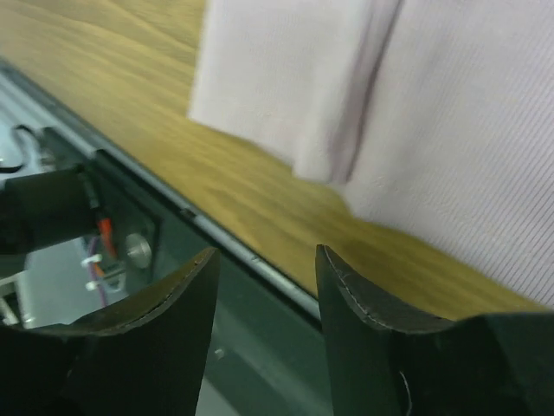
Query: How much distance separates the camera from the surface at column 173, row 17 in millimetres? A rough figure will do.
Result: 195mm
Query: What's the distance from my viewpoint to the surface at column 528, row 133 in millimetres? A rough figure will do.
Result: 108mm
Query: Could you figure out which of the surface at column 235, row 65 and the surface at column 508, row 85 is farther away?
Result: the surface at column 235, row 65
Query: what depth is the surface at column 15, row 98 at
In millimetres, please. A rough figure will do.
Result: 391mm
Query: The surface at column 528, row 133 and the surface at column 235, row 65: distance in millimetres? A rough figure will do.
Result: 133mm
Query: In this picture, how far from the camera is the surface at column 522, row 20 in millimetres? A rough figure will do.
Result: 101mm
